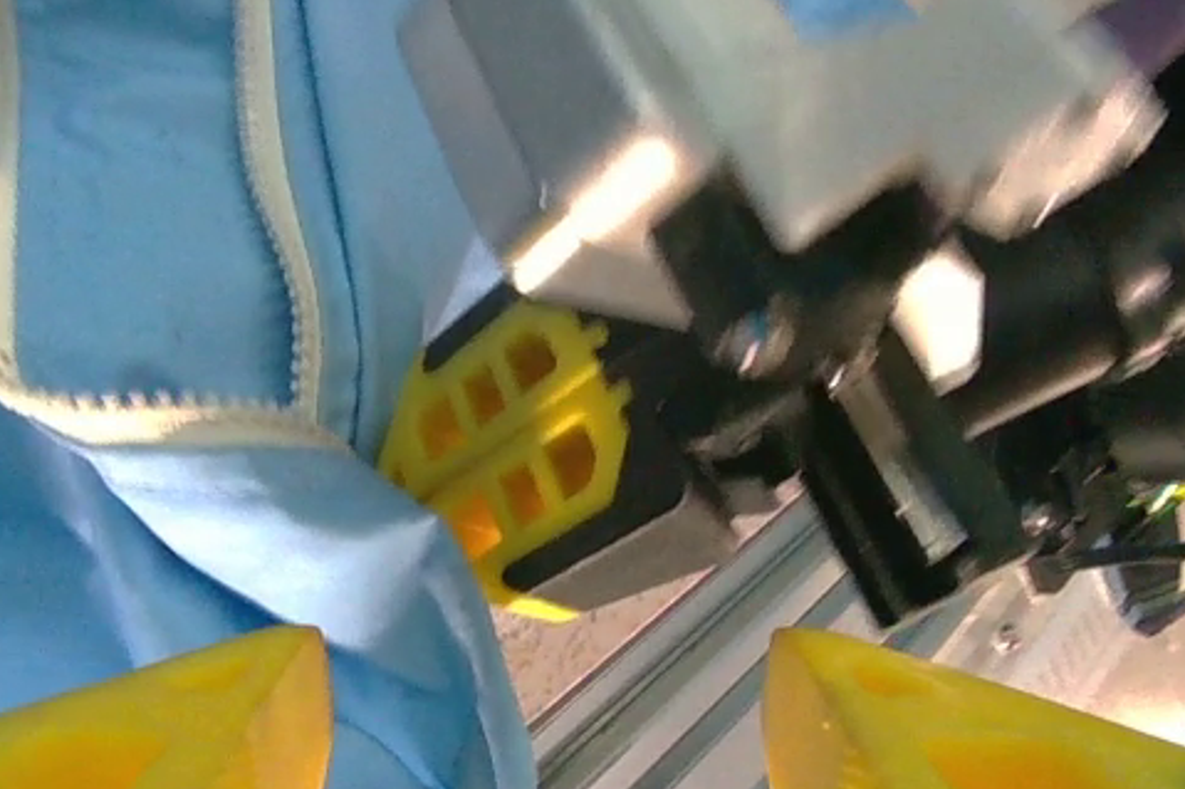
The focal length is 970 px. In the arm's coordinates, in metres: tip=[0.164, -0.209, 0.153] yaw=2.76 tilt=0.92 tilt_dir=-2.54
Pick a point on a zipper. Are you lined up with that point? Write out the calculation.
Zipper: at (100, 419)
Going straight down, the gripper lands at: (215, 627)
Error right in the picture ≈ -0.029 m
Error up in the picture ≈ 0.032 m
Picture right, in the arm's axes = (cos(yaw), sin(yaw)) = (cos(2.76), sin(2.76)) = (-0.928, 0.372)
Picture up, in the arm's axes = (-sin(yaw), cos(yaw)) = (-0.372, -0.928)
Move = error right * picture right + error up * picture up = -0.029 * (-0.928, 0.372) + 0.032 * (-0.372, -0.928) = (0.015, -0.040) m
Target = tip + move = (0.164, -0.209) + (0.015, -0.040) = (0.179, -0.249) m
Distance to move = sqrt(0.015^2 + (-0.040)^2) = 0.043 m
Lined up (within 0.02 m)? 0.043 >= 0.02, so no
